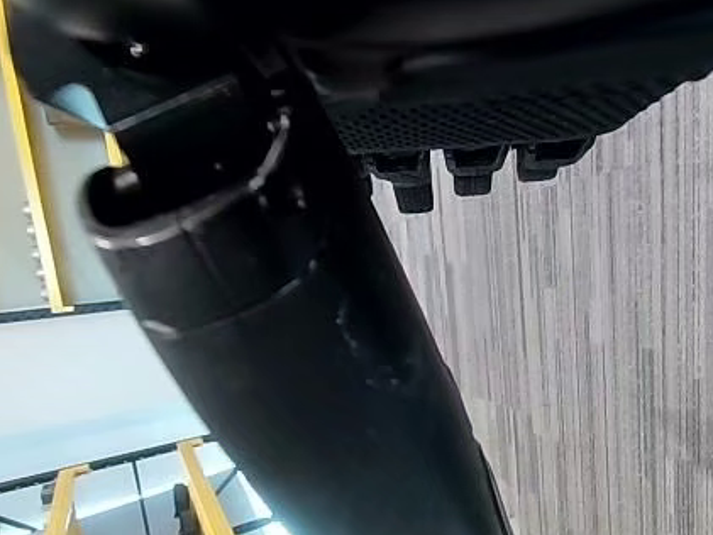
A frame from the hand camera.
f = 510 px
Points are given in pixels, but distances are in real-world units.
[INFO] straight-line distance the spot at pixel (281, 229) to the spot at pixel (451, 454): 4 cm.
[INFO] the spot at pixel (539, 530) range from camera: 94 cm.
[INFO] the spot at pixel (281, 229) observed depth: 5 cm.
[INFO] farther object (the spot at pixel (390, 117) | the spot at pixel (442, 261)): The spot at pixel (442, 261).
[INFO] est. distance the spot at pixel (442, 261) to the spot at pixel (539, 530): 62 cm.
[INFO] the spot at pixel (451, 454) depth from viewpoint: 7 cm.
[INFO] the spot at pixel (95, 119) camera depth: 6 cm.
